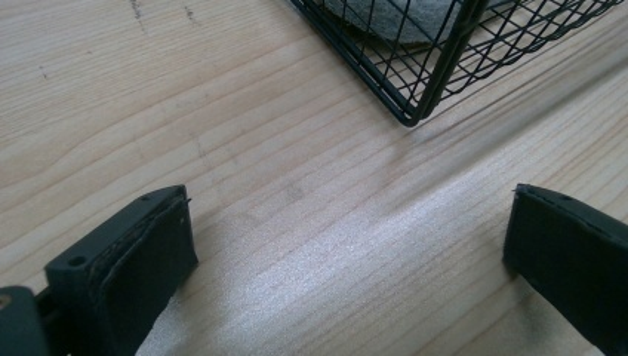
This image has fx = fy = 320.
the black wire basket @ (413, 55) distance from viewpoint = 133mm.
